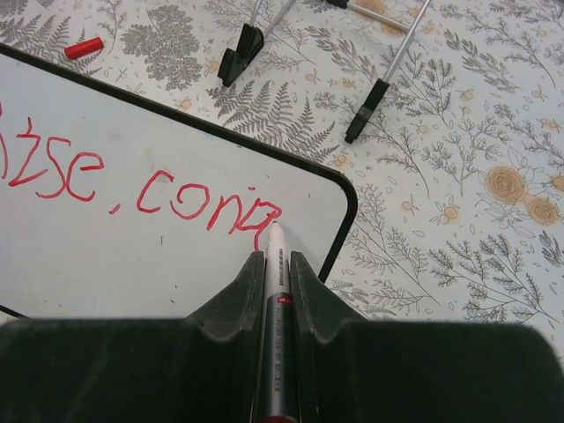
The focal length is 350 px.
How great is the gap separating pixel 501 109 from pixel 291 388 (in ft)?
1.308

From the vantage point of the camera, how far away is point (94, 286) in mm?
243

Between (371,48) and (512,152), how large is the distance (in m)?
0.189

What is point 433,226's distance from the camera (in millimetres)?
324

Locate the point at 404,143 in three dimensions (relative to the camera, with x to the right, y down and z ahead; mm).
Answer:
(126, -74, 355)

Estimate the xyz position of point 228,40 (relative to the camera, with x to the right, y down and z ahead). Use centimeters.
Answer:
(-6.3, -20.6, 40.4)

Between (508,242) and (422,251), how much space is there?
0.082 metres

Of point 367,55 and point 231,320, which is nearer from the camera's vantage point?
point 231,320

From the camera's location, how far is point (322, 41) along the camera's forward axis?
400 mm

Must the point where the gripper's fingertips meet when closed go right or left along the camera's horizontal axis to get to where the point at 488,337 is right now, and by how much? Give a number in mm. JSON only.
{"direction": "right", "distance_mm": 21}

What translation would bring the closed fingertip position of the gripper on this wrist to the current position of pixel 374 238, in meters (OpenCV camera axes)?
(0.087, 0.002, 0.173)

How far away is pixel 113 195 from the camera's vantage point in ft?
0.718

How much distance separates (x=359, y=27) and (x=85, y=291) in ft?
1.295

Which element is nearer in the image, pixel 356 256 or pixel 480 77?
pixel 356 256

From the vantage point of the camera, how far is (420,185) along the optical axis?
339 millimetres

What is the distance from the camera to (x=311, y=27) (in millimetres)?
408

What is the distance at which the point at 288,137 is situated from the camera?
0.359 meters

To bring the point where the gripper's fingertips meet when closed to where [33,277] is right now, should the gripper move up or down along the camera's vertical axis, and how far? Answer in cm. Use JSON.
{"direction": "down", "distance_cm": 2.8}

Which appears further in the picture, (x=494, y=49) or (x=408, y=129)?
(x=494, y=49)

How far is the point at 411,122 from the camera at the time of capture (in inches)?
14.27

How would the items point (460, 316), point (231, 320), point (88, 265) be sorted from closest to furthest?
1. point (231, 320)
2. point (88, 265)
3. point (460, 316)

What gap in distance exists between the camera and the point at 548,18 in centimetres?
40.7

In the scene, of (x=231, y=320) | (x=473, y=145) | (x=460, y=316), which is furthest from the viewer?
(x=473, y=145)

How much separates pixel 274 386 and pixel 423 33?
1.449 feet

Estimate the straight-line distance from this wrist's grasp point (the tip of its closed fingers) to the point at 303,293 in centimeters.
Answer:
5.1

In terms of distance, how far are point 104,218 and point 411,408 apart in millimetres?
235

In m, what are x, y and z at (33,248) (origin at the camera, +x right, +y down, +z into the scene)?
(-0.183, 0.024, 0.251)
